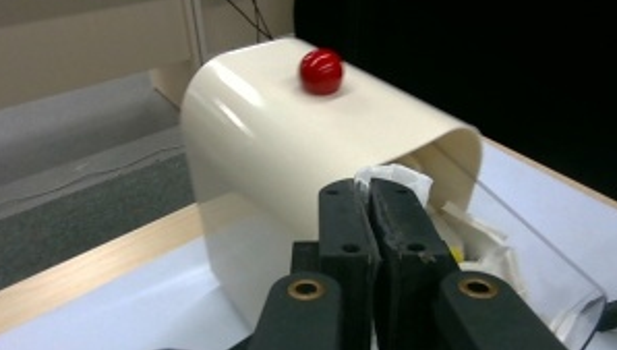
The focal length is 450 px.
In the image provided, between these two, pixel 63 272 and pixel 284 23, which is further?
pixel 284 23

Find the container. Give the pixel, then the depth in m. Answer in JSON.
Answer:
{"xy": [282, 162], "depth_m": 0.224}

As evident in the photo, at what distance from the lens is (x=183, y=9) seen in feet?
5.03

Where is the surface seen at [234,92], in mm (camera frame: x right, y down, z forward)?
(-43, -48, 266)

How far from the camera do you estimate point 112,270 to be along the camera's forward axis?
44.7 centimetres

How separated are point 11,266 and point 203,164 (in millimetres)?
1280

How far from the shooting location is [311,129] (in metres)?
0.23

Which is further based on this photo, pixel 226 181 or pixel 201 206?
pixel 201 206

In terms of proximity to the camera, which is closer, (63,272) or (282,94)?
(282,94)

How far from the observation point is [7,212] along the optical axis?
146.9 centimetres

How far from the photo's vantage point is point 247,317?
35.2cm

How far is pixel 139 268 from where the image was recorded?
1.408ft

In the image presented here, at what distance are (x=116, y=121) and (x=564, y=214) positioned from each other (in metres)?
1.82

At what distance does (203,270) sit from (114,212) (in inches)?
46.08

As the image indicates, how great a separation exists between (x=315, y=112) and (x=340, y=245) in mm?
159

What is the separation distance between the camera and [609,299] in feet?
1.28

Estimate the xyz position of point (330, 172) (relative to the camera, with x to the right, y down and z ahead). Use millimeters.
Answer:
(10, -1, 205)

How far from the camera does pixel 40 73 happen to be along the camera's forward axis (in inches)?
54.08
